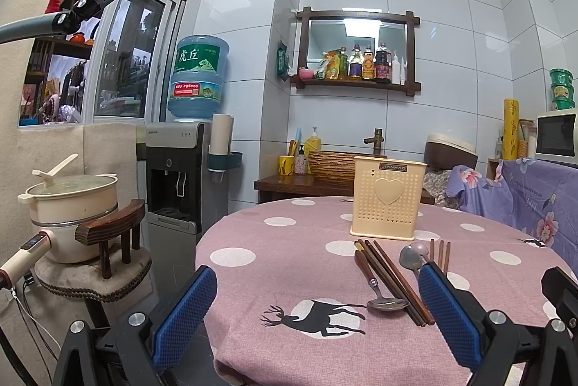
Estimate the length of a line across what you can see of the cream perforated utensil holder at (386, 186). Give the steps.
Actual size ~ 13.1 cm
Opposite edges: (353, 195), (419, 202)
Apparent size = sqrt((419 - 353)**2 + (202 - 195)**2) = 66 px
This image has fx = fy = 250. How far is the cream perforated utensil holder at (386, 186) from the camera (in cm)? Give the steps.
Distance from the camera = focal length * actual size / apparent size = 250 * 13.1 / 66 = 49.6 cm
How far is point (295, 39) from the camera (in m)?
1.382
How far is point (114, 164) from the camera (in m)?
0.783
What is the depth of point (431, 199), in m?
0.973
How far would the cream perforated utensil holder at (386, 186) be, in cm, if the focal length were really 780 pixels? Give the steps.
Distance from the camera = focal length * actual size / apparent size = 780 * 13.1 / 66 = 154.8 cm
